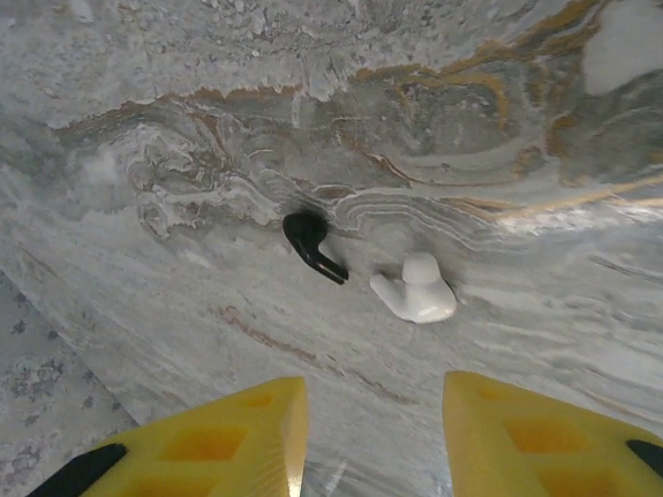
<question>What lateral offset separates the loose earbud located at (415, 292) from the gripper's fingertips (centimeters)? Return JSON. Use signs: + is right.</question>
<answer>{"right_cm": 1.3}</answer>
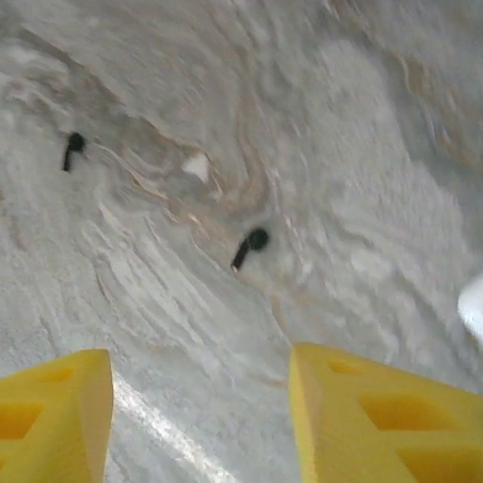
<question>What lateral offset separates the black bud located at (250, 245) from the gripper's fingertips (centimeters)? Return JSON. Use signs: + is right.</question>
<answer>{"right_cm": 3.4}</answer>
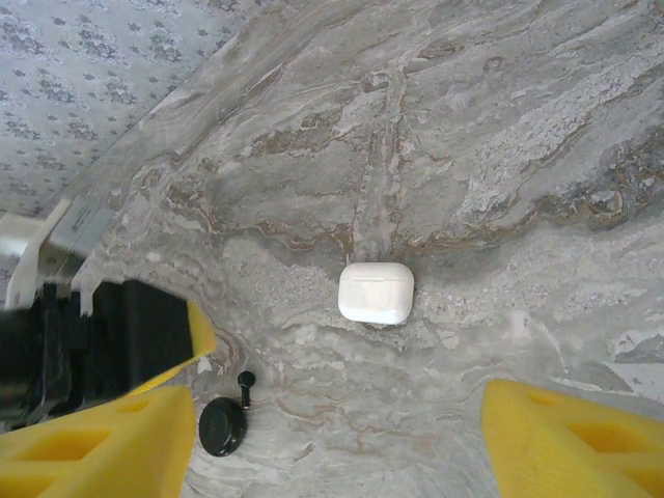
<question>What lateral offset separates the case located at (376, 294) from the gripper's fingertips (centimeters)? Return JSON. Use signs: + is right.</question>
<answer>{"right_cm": 2.9}</answer>
